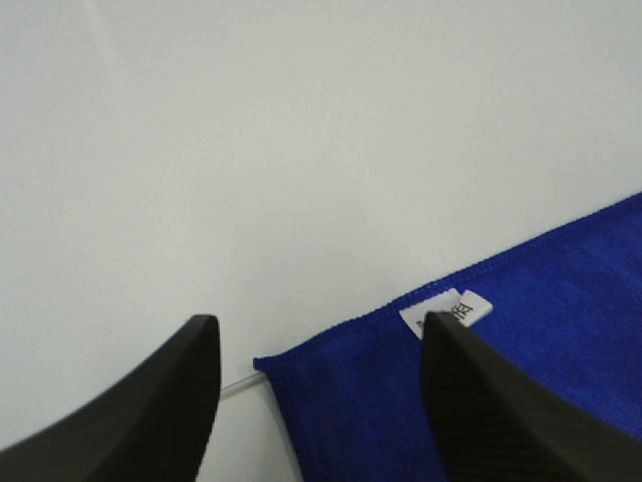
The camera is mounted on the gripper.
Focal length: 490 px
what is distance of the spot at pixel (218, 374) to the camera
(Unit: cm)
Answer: Maybe 11.8 cm.
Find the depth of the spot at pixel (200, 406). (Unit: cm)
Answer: It's 10.3 cm away.
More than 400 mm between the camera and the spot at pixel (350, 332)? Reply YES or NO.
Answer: NO
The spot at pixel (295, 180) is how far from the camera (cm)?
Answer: I'd say 25.6 cm.
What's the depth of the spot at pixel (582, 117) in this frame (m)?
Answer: The spot at pixel (582, 117) sits about 0.260 m away.
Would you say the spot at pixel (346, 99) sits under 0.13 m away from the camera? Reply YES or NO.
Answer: NO
